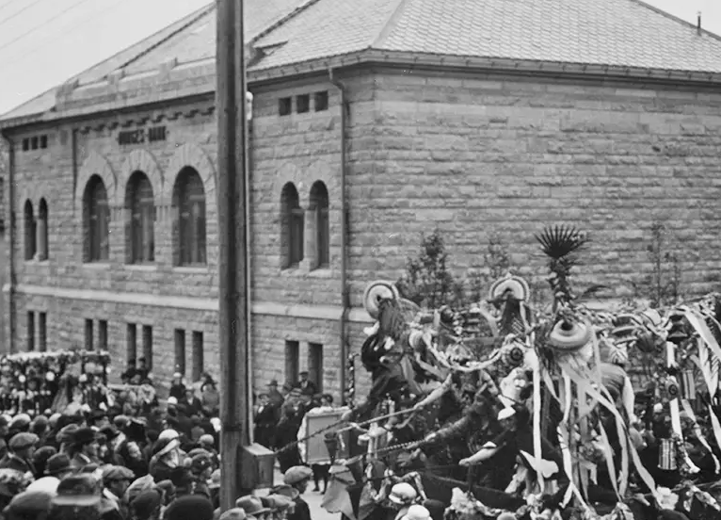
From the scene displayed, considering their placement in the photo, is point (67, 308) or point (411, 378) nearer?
point (411, 378)

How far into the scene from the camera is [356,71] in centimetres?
2399

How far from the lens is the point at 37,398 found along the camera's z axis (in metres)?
24.5

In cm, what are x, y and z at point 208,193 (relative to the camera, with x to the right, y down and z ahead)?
(-350, -153, 2918)

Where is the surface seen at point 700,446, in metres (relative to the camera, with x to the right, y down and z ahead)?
(3.82, 2.09, 13.92)

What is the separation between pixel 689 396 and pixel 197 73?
688 inches

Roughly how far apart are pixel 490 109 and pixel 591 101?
231 cm

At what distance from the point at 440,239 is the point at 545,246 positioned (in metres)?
9.27

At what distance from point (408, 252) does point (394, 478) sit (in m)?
11.4

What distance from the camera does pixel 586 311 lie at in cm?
1365

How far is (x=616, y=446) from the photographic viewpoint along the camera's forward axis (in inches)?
534

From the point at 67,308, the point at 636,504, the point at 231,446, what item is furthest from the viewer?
the point at 67,308

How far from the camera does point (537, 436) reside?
12.5 m

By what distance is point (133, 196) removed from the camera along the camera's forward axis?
108 ft

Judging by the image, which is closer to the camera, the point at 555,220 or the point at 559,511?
the point at 559,511

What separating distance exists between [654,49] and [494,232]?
5903mm

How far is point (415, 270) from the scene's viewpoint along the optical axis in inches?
929

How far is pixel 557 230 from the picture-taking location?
13592 millimetres

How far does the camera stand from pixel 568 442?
41.7ft

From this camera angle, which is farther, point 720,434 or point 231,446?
point 720,434

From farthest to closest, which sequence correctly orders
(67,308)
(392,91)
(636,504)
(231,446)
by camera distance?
1. (67,308)
2. (392,91)
3. (636,504)
4. (231,446)

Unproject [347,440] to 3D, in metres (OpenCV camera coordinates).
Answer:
(-0.16, 2.35, 16.42)

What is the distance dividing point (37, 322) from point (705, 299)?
27.3 metres
